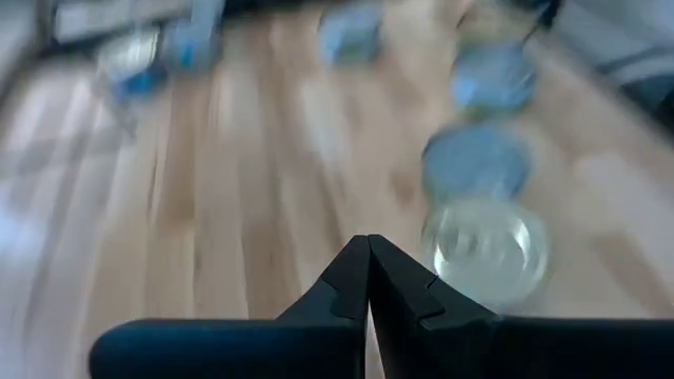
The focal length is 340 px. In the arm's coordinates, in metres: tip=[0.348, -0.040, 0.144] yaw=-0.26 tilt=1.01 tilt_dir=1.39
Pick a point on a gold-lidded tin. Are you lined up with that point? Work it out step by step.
Gold-lidded tin: at (486, 238)
Going straight down, the gripper lands at: (386, 360)
Error right in the image ≈ 0.076 m
Error up in the image ≈ 0.068 m
Image right, in the arm's axes = (cos(yaw), sin(yaw)) = (cos(-0.26), sin(-0.26)) = (0.966, -0.257)
Image up, in the arm's axes = (-sin(yaw), cos(yaw)) = (0.257, 0.966)
Move = error right * image right + error up * image up = 0.076 * (0.966, -0.257) + 0.068 * (0.257, 0.966) = (0.091, 0.046) m
Target = tip + move = (0.348, -0.040) + (0.091, 0.046) = (0.439, 0.006) m
Distance to move = sqrt(0.091^2 + 0.046^2) = 0.102 m
Lined up (within 0.02 m)? 0.102 >= 0.02, so no
